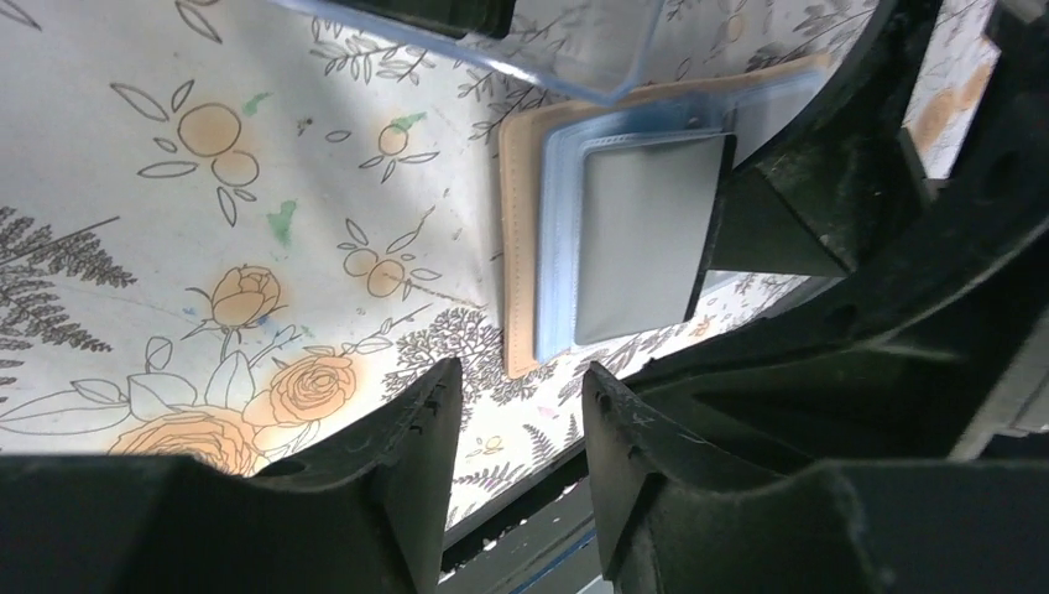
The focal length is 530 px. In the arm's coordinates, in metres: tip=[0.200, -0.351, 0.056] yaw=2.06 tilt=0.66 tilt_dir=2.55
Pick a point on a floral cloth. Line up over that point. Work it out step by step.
Floral cloth: at (252, 244)
Going straight down, the gripper lands at: (447, 298)
Error right in the image ≈ -0.053 m
Error up in the image ≈ 0.035 m
Image right, in the arm's axes = (cos(yaw), sin(yaw)) = (cos(2.06), sin(2.06)) = (-0.470, 0.883)
Image up, in the arm's axes = (-sin(yaw), cos(yaw)) = (-0.883, -0.470)
Move = error right · image right + error up · image up = -0.053 · (-0.470, 0.883) + 0.035 · (-0.883, -0.470) = (-0.006, -0.063) m
New position = tip + move = (0.200, -0.351) + (-0.006, -0.063) = (0.194, -0.414) m
Length of the move = √((-0.006)² + (-0.063)²) = 0.063 m
Lined up before moving (within 0.02 m)? 0.063 ≥ 0.02, so no
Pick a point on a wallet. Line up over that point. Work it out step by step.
Wallet: at (526, 126)
Going straight down, the gripper lands at: (447, 298)
Error right in the image ≈ 0.030 m
Error up in the image ≈ 0.053 m
Image right, in the arm's axes = (cos(yaw), sin(yaw)) = (cos(2.06), sin(2.06)) = (-0.470, 0.883)
Image up, in the arm's axes = (-sin(yaw), cos(yaw)) = (-0.883, -0.470)
Move = error right · image right + error up · image up = 0.030 · (-0.470, 0.883) + 0.053 · (-0.883, -0.470) = (-0.061, 0.002) m
New position = tip + move = (0.200, -0.351) + (-0.061, 0.002) = (0.139, -0.349) m
Length of the move = √((-0.061)² + 0.002²) = 0.061 m
Lined up before moving (within 0.02 m)? 0.061 ≥ 0.02, so no
